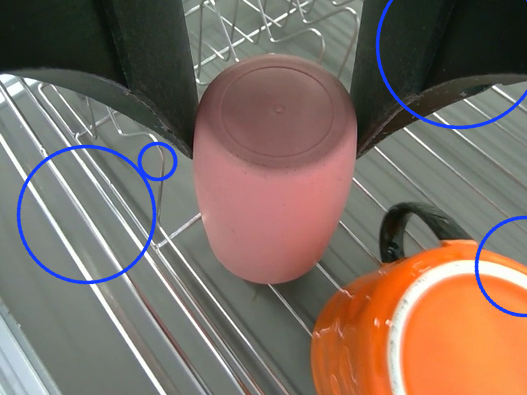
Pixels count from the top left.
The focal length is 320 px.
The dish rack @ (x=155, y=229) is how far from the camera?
roughly 23.0 cm
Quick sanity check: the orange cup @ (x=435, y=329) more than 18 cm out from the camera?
no
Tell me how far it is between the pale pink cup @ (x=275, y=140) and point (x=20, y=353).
roughly 21.4 cm
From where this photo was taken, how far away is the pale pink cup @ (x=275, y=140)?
roughly 10.2 cm
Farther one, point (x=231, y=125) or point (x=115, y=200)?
point (x=115, y=200)
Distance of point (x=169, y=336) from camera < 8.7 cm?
no
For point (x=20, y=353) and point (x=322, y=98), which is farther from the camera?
point (x=20, y=353)
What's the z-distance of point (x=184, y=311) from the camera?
roughly 20.8 cm
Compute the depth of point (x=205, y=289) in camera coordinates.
roughly 21.4 cm
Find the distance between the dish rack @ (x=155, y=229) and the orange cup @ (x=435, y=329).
roughly 18.5 cm
